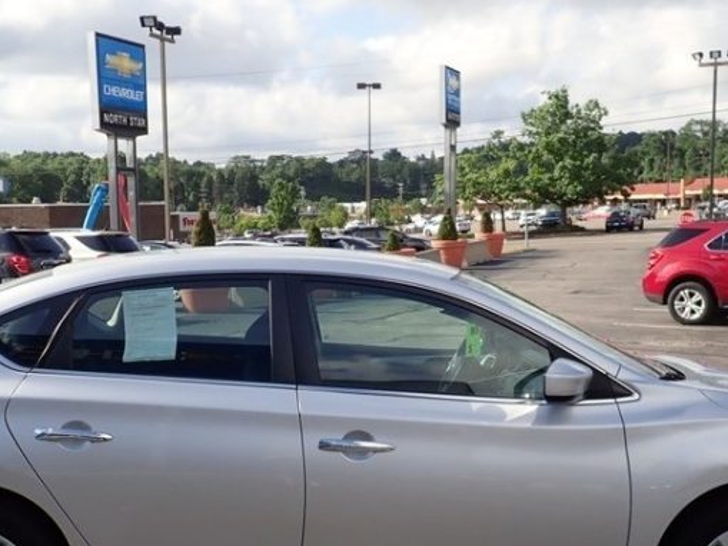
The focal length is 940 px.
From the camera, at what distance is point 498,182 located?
62087 millimetres

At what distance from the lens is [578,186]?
59836 mm

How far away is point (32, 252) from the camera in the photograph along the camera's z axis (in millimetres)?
17429

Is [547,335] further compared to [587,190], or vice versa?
[587,190]

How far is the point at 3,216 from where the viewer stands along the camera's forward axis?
237 ft

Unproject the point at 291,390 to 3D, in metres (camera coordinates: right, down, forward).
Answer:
(-0.27, 0.44, 3.48)

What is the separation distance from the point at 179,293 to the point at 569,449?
1617 millimetres

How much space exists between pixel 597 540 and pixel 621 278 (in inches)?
875

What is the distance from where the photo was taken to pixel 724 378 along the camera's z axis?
160 inches

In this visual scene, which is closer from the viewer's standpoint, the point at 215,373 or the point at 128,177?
the point at 215,373

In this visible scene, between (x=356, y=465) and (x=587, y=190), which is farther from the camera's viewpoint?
(x=587, y=190)

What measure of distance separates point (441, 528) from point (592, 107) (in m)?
61.1

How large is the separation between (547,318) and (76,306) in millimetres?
1894

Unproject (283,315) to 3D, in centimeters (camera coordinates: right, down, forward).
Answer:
(-31, 17, 364)

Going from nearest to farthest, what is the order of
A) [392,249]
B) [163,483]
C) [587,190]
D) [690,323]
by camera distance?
[163,483] → [690,323] → [392,249] → [587,190]

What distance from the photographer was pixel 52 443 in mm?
3380

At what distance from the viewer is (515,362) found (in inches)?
146

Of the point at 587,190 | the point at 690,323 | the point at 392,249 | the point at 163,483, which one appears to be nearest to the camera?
the point at 163,483

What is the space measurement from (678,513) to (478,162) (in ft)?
251

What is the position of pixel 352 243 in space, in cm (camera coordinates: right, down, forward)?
(-37, -92, 2969)

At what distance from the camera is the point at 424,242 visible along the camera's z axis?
35.4m

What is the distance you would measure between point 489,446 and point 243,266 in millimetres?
1208

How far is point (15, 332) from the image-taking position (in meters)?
3.64
